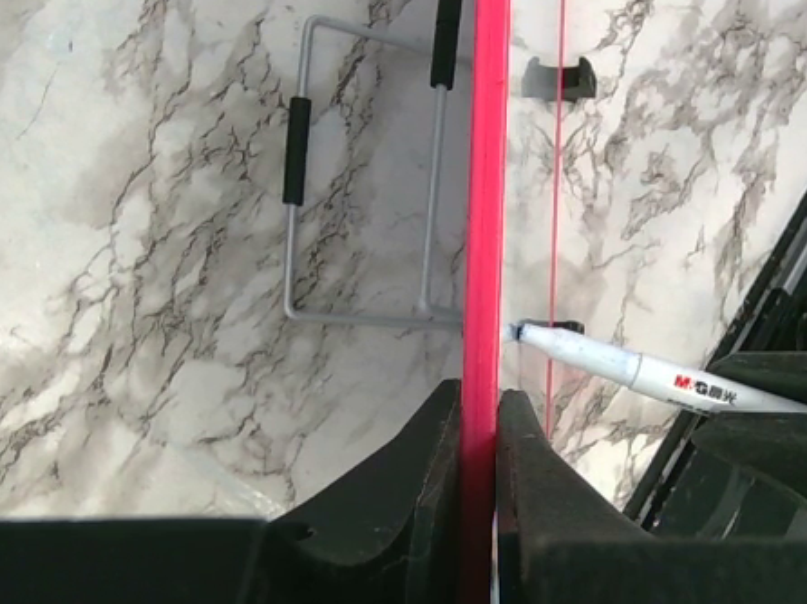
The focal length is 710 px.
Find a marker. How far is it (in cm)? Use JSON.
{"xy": [690, 389], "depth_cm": 16.5}
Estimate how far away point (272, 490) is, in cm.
35.4
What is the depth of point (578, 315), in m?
0.45
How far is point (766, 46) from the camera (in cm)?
53.1
